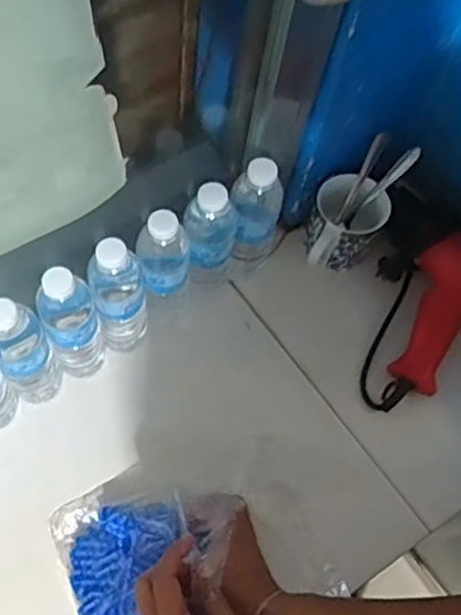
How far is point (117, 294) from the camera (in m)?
0.685
